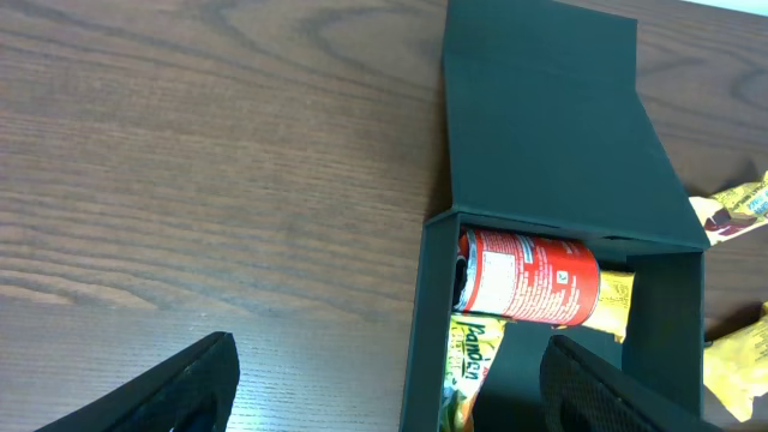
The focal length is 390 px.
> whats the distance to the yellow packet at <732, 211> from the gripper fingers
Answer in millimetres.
roughly 429 mm
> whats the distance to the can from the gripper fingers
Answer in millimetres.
roughly 204 mm
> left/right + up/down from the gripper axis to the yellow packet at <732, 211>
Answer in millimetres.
right 329 mm / down 85 mm
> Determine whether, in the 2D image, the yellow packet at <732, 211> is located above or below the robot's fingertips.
above
